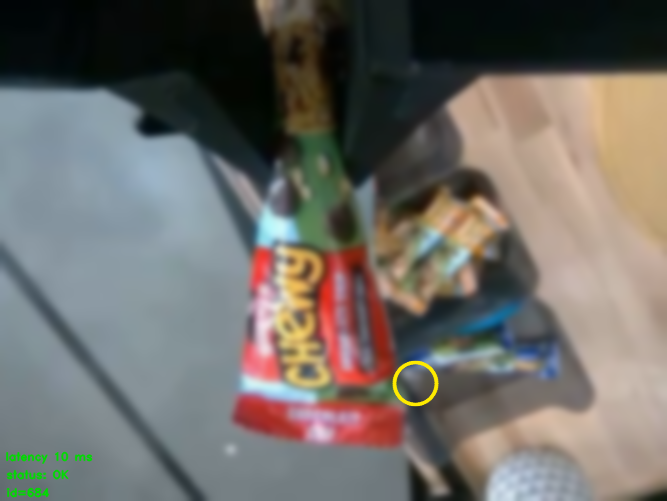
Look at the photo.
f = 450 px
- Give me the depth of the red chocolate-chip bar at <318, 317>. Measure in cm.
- 9.5 centimetres
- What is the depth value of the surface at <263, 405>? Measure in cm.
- 10.2 centimetres
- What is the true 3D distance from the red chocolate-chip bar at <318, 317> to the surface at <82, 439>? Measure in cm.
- 220.9 centimetres
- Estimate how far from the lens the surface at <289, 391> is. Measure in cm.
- 10.0 centimetres
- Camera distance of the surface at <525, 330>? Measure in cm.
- 49.6 centimetres
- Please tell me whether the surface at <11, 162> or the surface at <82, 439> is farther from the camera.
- The surface at <82, 439>
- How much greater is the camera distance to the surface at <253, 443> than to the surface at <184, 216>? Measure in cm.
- 25.4 centimetres
